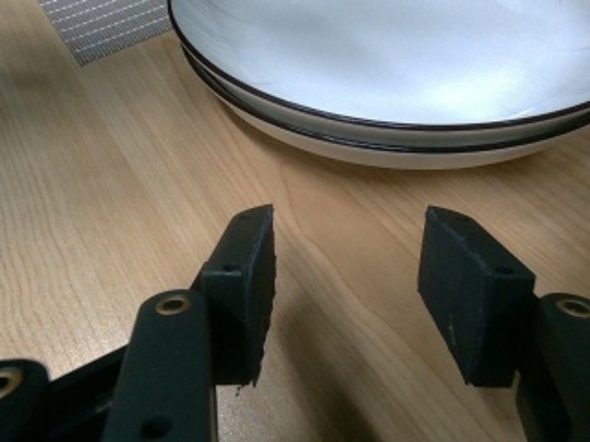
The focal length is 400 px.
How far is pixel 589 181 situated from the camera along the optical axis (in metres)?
0.133

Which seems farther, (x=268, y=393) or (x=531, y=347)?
(x=268, y=393)

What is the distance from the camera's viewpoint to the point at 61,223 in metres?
0.143

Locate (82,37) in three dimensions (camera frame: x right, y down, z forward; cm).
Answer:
(-11.2, -9.7, 21.4)

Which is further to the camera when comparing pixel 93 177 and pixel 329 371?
pixel 93 177

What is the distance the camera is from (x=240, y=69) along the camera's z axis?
0.507 ft

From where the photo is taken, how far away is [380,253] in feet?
0.408

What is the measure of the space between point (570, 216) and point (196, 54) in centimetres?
12.9

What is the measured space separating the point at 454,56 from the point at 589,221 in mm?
84

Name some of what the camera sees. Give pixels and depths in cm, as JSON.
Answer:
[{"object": "worktop", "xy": [56, 201], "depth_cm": 14.9}]

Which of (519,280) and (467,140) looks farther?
(467,140)

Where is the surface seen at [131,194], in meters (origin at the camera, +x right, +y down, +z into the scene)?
(-0.059, -0.010, 0.148)

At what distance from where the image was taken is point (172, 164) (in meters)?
0.155

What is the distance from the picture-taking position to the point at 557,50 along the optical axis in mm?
149

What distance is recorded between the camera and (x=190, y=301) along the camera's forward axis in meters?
0.068

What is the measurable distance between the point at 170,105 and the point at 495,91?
13.1cm

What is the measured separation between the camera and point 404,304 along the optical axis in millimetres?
114

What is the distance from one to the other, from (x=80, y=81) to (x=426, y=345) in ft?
0.620
